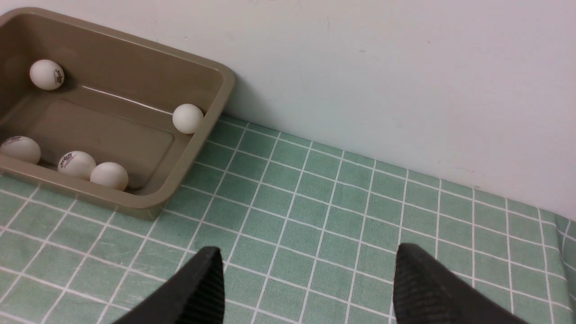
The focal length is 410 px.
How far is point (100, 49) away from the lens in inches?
21.12

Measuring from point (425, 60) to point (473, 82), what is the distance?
2.44 inches

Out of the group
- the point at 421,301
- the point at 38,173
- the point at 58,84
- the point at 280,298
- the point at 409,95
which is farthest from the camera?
the point at 58,84

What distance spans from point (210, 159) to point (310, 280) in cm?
21.0

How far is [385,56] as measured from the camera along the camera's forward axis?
470 millimetres

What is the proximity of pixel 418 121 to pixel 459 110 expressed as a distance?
52mm

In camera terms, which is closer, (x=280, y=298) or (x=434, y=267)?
(x=434, y=267)

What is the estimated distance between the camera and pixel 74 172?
46.4 cm

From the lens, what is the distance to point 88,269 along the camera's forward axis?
437mm

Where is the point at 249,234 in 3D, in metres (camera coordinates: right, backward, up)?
(-0.058, -0.495, -0.079)

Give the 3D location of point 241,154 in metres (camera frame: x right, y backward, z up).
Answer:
(-0.078, -0.566, 0.021)

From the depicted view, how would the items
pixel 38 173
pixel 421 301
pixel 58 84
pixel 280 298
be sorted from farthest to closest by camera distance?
pixel 58 84
pixel 280 298
pixel 38 173
pixel 421 301

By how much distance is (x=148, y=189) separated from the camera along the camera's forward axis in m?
0.51

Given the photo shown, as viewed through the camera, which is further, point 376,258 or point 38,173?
point 376,258

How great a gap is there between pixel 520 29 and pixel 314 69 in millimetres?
225

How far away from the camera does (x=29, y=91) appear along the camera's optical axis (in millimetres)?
561

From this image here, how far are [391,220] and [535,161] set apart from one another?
0.20 meters

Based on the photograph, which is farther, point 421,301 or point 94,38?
point 94,38

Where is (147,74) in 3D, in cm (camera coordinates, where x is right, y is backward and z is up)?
(-20.0, -54.9, 12.7)

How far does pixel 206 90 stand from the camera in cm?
54.7

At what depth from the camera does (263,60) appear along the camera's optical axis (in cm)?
51.4

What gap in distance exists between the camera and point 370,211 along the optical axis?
546mm

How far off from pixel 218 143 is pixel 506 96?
368 millimetres
